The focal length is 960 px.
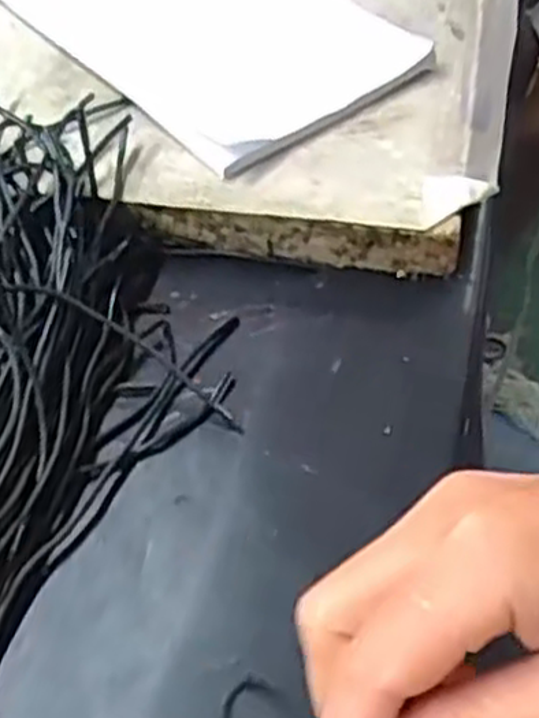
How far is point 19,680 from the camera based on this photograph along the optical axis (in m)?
0.295

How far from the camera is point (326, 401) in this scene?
356 mm

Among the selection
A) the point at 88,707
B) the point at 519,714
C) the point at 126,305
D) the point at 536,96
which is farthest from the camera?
the point at 536,96

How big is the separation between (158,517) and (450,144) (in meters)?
0.208

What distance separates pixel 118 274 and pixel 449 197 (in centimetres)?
13.9

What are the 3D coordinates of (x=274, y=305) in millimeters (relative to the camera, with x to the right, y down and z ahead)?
(2, -22, 388)

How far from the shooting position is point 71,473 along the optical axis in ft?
1.118

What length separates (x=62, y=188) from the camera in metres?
0.384

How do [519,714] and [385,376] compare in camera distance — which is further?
[385,376]

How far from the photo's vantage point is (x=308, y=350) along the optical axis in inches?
14.62

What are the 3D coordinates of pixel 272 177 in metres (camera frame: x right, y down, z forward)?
(0.002, -0.077, 0.405)

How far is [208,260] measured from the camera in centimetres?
41.0

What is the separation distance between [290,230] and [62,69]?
0.507 ft

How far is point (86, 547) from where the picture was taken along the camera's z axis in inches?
12.80

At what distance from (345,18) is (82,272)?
208 mm

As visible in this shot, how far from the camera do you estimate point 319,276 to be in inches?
15.62

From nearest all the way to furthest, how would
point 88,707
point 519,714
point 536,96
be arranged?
point 519,714 < point 88,707 < point 536,96

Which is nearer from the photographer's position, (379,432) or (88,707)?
(88,707)

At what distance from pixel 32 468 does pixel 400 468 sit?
0.126 m

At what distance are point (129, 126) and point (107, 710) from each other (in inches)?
9.80

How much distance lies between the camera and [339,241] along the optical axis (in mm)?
394

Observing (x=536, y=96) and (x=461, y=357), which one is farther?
(x=536, y=96)

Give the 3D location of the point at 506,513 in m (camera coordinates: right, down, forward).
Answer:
(0.052, 0.034, 0.210)
